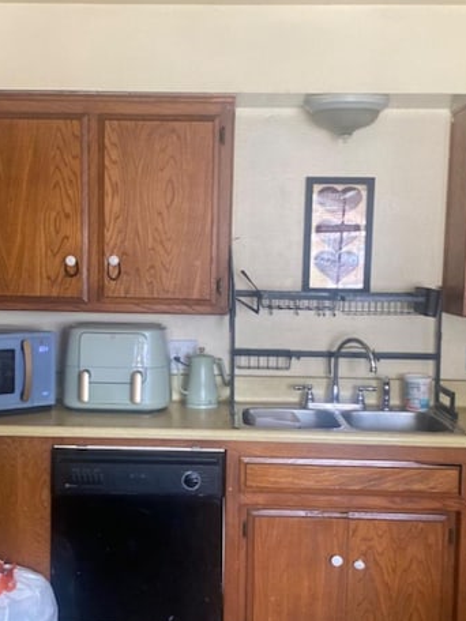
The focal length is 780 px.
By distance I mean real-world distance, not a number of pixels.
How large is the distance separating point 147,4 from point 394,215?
4.01ft

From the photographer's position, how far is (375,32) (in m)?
2.87

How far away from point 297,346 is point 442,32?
1.27 meters

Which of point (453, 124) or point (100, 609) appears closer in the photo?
point (100, 609)

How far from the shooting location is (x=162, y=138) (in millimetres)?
2821

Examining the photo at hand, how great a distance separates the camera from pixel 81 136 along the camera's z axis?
9.21 feet

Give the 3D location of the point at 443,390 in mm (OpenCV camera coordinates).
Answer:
(800, 306, 2979)

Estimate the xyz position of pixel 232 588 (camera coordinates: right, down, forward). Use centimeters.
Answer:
(0, 95, 260)

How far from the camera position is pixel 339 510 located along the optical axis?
2.59 m

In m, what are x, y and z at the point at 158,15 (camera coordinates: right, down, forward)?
(-0.27, -1.07, 2.87)

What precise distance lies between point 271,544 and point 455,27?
1.94 meters

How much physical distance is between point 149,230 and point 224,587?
4.21 feet

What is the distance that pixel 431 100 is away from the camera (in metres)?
2.96

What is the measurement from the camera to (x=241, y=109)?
10.1 ft

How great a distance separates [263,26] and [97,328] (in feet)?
4.10

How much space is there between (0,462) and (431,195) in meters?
1.91

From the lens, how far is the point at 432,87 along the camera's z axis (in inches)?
114

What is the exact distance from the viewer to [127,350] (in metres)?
2.76

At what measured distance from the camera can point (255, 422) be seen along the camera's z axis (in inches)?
116

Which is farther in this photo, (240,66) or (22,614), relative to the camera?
(240,66)
